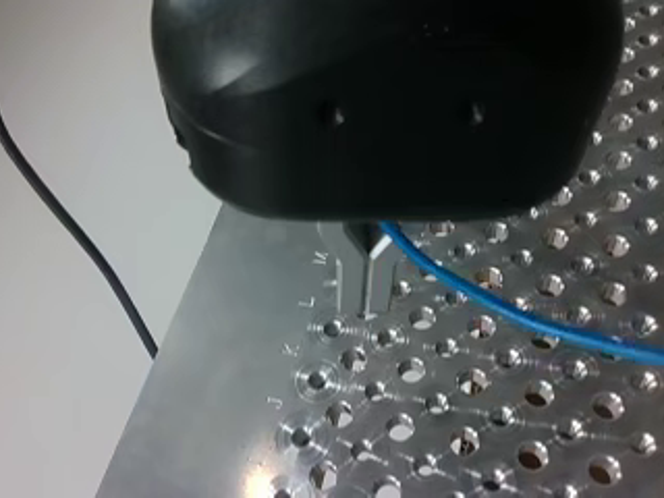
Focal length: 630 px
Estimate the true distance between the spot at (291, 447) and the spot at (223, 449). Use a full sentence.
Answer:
The distance from the spot at (291, 447) to the spot at (223, 449) is 2.3 centimeters.
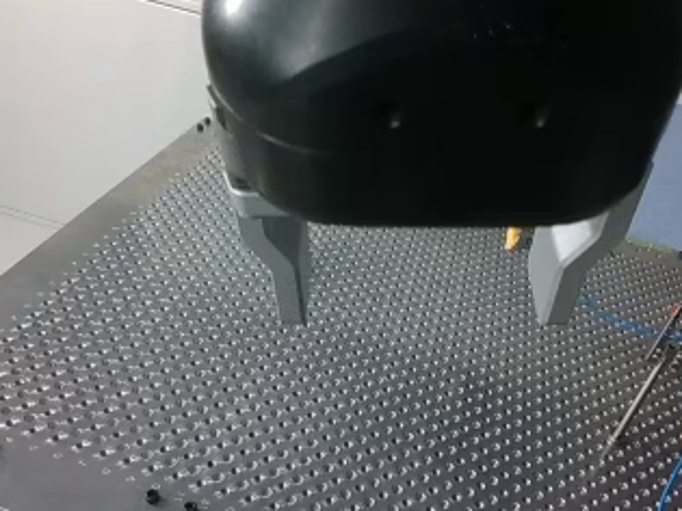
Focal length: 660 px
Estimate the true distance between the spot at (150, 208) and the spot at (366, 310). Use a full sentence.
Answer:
The distance from the spot at (150, 208) to the spot at (366, 310) is 30.6 centimeters.
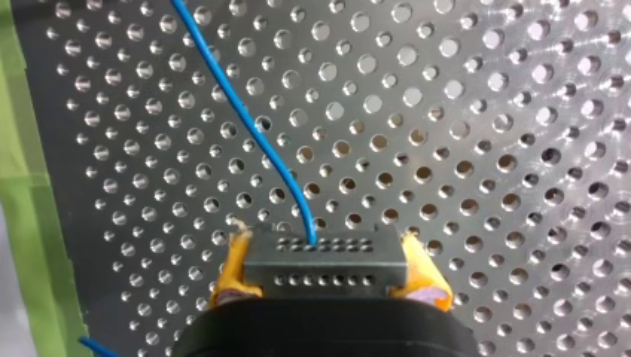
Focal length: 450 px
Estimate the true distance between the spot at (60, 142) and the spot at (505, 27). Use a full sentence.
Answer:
The distance from the spot at (60, 142) to the spot at (505, 27) is 25.1 centimeters.
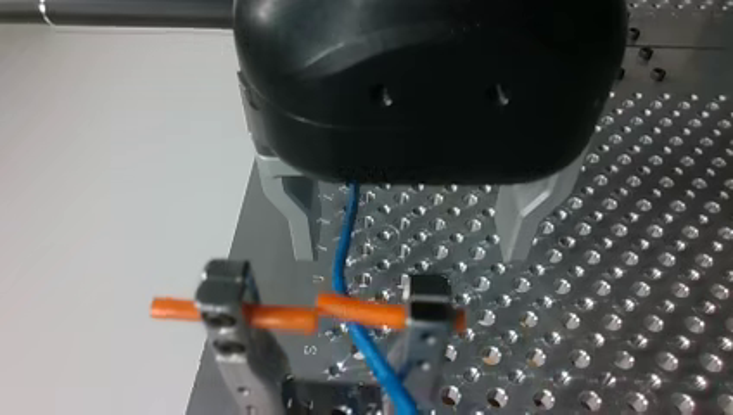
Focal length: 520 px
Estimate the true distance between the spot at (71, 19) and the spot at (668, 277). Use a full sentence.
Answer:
The distance from the spot at (71, 19) to the spot at (668, 277) is 56.9 centimeters.
